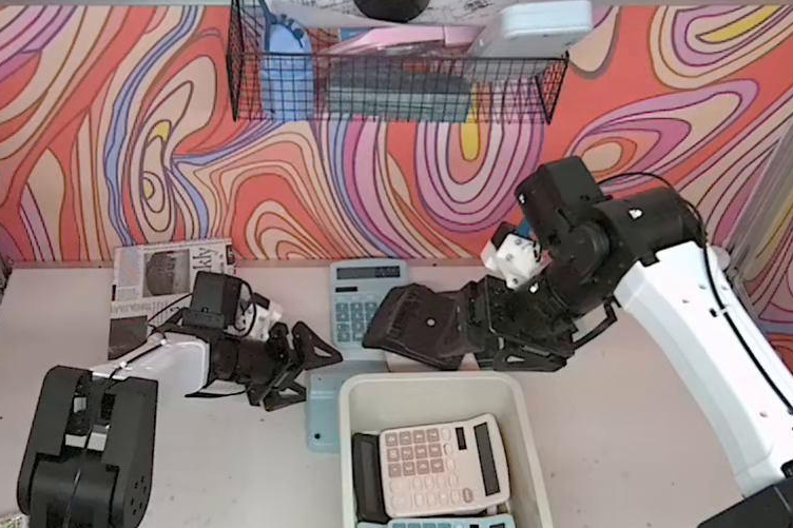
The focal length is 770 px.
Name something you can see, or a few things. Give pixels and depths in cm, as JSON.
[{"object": "white device in basket", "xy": [533, 26], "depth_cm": 71.1}, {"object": "black wire back basket", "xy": [277, 74], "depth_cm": 80.9}]
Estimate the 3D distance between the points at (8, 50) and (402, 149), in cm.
53.5
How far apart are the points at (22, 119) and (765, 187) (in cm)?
109.8
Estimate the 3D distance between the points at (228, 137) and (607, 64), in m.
0.521
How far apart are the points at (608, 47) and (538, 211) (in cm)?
45.0
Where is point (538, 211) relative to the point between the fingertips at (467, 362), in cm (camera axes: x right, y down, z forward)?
3.9, -13.7, -13.3
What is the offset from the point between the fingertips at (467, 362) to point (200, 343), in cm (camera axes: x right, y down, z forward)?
-28.0, -2.0, -0.7
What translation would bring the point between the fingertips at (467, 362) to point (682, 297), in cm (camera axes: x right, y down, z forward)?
10.8, -5.5, -26.1
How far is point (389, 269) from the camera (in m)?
1.169
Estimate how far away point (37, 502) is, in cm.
61.2
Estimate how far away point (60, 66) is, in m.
1.003
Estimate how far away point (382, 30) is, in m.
0.787
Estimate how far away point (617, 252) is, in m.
0.578
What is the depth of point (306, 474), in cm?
99.7
